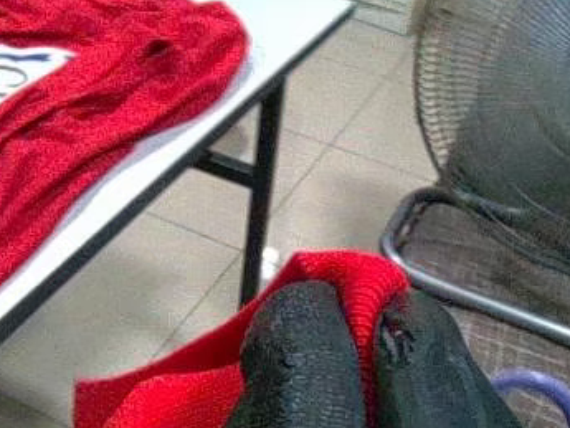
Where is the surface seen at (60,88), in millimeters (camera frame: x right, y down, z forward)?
(-169, -93, 511)

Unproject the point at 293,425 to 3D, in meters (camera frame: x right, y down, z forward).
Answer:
(0.001, 0.020, 0.060)

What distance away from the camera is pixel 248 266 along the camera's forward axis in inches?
38.07

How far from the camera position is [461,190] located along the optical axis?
101.2 centimetres

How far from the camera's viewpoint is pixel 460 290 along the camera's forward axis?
859 mm

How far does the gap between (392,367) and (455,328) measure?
0.01 meters

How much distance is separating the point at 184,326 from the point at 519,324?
663mm

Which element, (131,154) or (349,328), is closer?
(349,328)

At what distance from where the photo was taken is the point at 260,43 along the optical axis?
2.115 feet

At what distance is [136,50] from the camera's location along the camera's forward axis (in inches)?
21.75

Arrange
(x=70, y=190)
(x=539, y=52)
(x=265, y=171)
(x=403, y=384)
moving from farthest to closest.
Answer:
(x=265, y=171) > (x=539, y=52) > (x=70, y=190) > (x=403, y=384)

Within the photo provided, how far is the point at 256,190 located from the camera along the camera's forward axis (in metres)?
0.89

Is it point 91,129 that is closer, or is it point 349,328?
point 349,328

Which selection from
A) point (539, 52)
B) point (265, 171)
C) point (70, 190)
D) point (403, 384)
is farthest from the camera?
point (265, 171)

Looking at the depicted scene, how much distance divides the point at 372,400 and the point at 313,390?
0.033 ft

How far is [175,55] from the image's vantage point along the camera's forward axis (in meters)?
0.54

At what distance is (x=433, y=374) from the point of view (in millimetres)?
68

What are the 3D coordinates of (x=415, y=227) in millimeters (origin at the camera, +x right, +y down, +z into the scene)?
(190, 21, 973)

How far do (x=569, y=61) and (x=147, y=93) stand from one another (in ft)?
1.46

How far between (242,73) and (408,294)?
0.53 meters

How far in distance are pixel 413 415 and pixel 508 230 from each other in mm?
929

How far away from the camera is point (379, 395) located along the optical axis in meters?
0.07

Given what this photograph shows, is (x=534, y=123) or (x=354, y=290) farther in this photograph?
(x=534, y=123)
